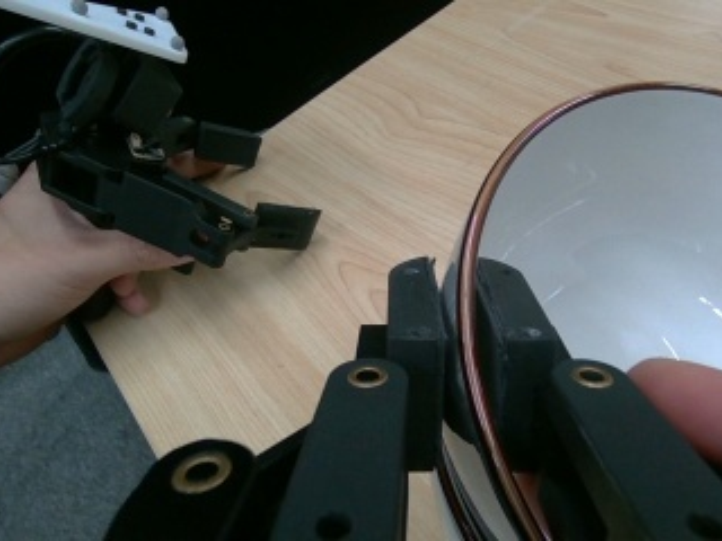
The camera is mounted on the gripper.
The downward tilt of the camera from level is 50 deg.
